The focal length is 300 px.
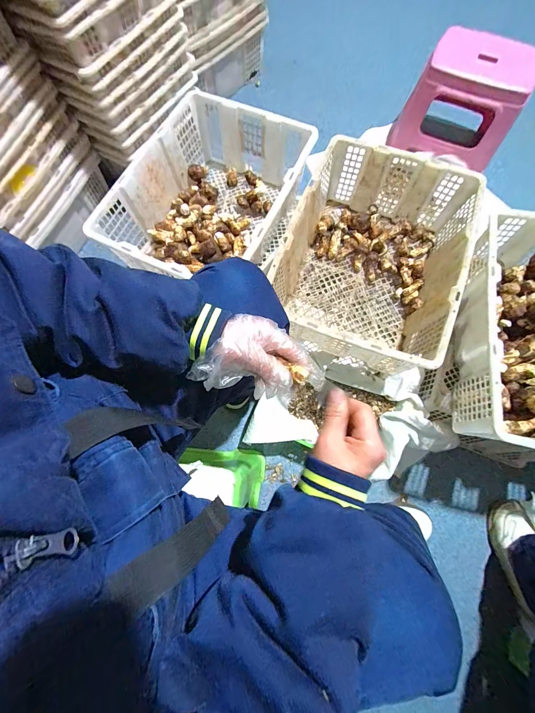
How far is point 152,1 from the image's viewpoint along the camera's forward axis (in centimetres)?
70.6

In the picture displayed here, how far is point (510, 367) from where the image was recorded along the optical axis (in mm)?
577

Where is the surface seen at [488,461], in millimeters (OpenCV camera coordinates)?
(546, 259, 737)

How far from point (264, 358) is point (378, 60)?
199.5 centimetres

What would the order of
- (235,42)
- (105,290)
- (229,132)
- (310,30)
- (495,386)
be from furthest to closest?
1. (310,30)
2. (235,42)
3. (229,132)
4. (495,386)
5. (105,290)

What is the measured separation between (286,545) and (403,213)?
79.3 cm

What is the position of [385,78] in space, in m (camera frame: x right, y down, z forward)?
(0.624, -1.466, 1.570)

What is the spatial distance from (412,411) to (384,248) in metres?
0.383

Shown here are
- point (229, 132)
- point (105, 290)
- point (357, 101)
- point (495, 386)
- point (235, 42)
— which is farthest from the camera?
point (357, 101)

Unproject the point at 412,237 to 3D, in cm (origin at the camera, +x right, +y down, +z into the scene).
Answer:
(36.3, -29.7, 74.4)

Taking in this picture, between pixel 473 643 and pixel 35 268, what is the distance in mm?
973

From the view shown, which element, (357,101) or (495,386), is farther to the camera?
(357,101)

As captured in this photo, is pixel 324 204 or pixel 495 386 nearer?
pixel 495 386

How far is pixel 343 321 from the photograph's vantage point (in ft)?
2.295

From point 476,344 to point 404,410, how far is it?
204 mm

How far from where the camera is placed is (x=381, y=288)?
726 mm

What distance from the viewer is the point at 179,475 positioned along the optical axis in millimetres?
352

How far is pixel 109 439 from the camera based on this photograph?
0.813 ft

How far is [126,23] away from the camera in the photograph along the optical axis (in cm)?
69.5

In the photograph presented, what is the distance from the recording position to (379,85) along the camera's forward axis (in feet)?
5.228

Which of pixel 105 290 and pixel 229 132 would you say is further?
pixel 229 132

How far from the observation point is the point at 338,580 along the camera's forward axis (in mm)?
239

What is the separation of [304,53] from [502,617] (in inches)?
77.99
